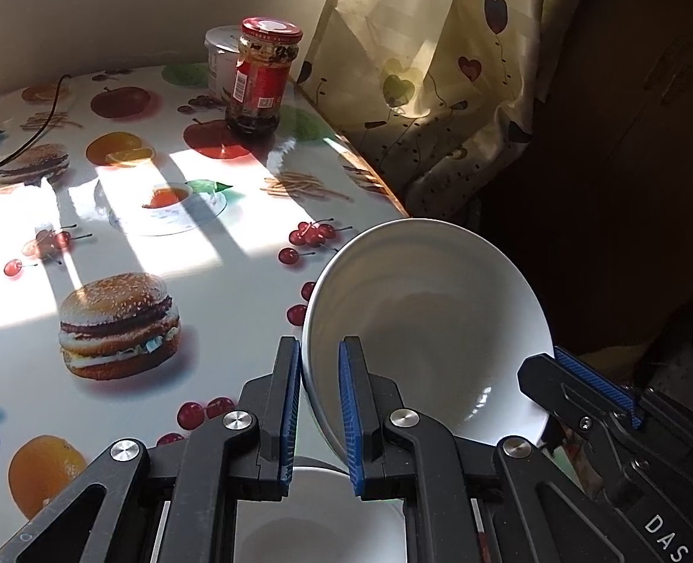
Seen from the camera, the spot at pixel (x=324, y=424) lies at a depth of 11 cm.
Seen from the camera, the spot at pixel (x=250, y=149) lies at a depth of 38 cm.
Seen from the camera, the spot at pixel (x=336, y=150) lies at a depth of 43 cm.
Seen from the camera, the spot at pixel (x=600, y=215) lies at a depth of 76 cm.
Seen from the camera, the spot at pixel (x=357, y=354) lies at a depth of 11 cm.
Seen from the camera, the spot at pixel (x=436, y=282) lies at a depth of 16 cm.
